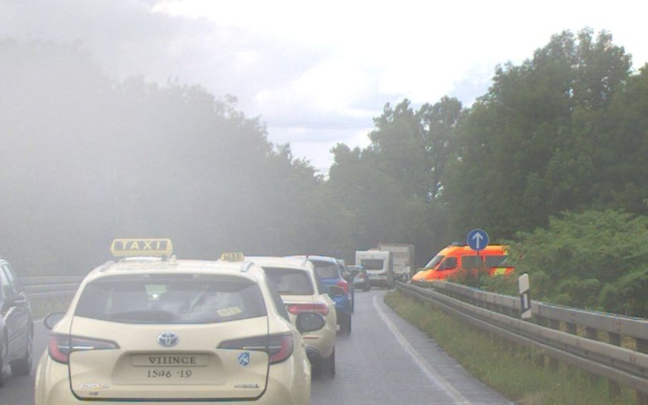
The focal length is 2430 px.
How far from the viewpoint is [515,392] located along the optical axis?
2700 cm

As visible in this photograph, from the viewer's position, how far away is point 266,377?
14.8m

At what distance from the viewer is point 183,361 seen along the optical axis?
48.4 feet

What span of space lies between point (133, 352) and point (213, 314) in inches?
79.5

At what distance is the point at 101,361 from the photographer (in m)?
14.8

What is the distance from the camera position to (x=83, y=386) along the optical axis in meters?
14.7

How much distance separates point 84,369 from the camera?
48.4 feet

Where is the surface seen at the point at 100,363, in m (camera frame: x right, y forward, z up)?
(-1.36, 14.74, -0.97)

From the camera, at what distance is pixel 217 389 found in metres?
14.7

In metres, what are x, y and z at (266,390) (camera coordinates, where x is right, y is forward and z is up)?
(-0.35, 14.74, -1.13)

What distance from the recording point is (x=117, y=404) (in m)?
14.7

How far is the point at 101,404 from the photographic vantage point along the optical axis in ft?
48.2

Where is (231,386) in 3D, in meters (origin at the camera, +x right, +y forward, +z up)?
(-0.56, 14.73, -1.11)

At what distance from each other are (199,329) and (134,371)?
18.5 inches
